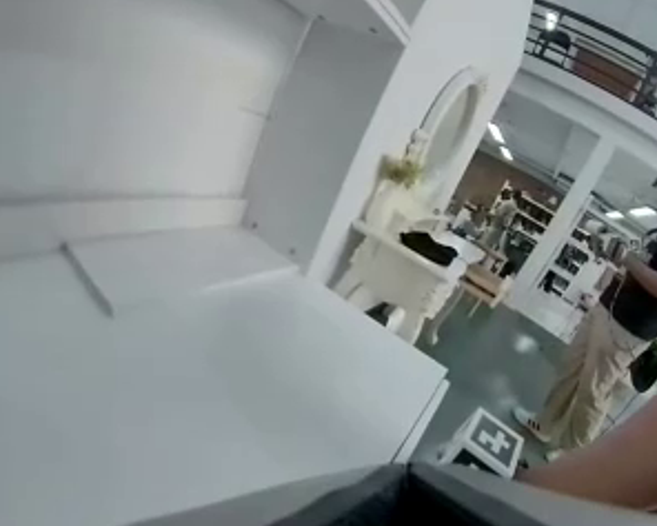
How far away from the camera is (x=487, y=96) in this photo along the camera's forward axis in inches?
68.22

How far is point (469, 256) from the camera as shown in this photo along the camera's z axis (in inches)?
65.21

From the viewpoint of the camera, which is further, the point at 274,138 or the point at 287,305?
the point at 274,138

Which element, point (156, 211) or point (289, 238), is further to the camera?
point (289, 238)

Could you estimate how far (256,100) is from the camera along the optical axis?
69.5 cm

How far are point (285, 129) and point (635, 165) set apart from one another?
4.424m

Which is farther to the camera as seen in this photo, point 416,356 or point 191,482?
point 416,356

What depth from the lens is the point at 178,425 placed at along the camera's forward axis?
0.329 m

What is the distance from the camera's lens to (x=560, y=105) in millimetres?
3151

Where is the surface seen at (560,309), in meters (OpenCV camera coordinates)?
(2.803, 0.516, 3.426)

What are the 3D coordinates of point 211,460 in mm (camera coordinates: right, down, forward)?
(-125, 194, 305)

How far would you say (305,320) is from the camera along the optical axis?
0.590 m

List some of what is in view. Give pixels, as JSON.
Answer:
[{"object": "person", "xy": [633, 305]}]

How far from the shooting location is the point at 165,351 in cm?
41.3

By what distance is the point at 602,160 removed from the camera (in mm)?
2975

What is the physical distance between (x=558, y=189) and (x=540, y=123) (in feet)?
2.931

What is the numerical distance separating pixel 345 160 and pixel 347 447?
1.666 feet

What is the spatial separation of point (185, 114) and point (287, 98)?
0.722 ft
